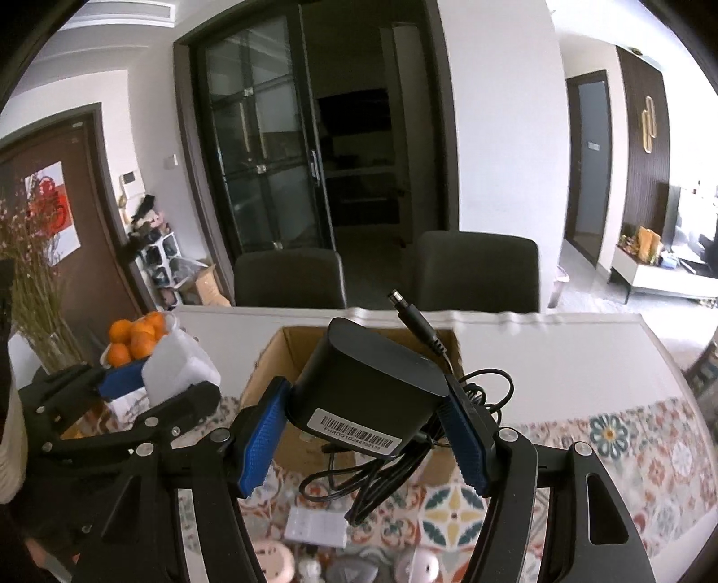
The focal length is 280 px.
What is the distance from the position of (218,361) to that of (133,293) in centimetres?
184.4

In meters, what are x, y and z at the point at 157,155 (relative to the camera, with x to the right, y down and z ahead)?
(-1.430, -1.068, 1.298)

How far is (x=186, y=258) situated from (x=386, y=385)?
200.2cm

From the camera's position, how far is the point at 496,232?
1.268 m

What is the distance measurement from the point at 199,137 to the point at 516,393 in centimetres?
200.2

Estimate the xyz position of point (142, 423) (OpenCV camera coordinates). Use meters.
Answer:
(-0.096, 0.050, 0.084)

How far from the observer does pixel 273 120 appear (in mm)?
1231

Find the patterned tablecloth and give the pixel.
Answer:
(628,443)

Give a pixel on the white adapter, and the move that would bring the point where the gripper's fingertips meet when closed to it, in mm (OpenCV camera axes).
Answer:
(175, 372), offset (-101, -2, -8)

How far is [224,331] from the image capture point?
0.652 m

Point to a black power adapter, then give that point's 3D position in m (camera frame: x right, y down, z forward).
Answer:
[368,390], at (0.002, 0.029, 0.095)

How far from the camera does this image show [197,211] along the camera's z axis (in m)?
1.515

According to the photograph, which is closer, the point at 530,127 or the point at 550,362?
the point at 550,362

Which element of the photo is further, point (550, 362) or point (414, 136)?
point (414, 136)

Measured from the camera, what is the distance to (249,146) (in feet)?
4.397

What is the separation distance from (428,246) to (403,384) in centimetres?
71.1

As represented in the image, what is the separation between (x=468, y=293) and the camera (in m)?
0.745

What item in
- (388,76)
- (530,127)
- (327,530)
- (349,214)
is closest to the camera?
(327,530)

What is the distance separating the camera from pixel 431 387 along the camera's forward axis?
97 mm

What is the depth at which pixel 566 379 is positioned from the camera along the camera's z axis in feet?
1.298
